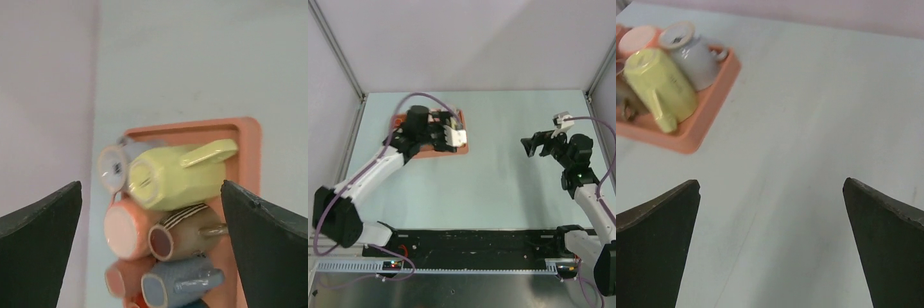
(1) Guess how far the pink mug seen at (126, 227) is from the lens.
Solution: approx. 33.5 cm
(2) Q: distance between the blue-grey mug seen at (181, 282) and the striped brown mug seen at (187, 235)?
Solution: approx. 5.9 cm
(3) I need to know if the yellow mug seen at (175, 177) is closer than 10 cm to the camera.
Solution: nope
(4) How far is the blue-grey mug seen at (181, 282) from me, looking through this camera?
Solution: approx. 29.7 cm
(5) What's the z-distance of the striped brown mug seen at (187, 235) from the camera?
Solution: approx. 29.2 cm
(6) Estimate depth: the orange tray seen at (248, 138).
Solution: approx. 29.3 cm
